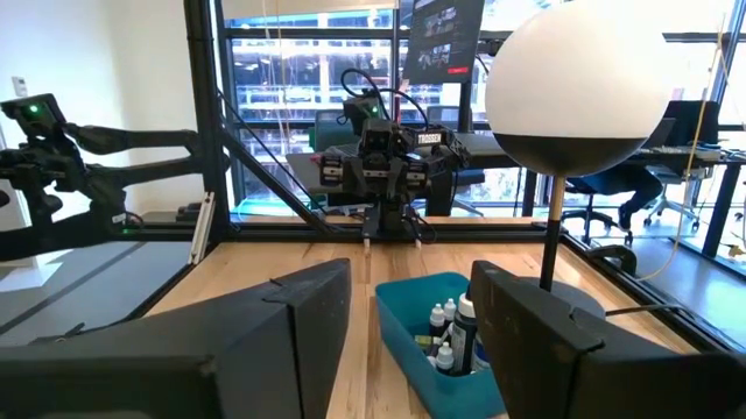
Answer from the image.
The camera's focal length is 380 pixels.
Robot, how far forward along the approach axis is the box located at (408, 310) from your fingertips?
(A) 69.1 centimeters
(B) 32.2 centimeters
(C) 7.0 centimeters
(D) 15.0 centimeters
(B) 32.2 centimeters
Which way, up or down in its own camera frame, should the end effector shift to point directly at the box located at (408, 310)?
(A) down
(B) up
(A) down
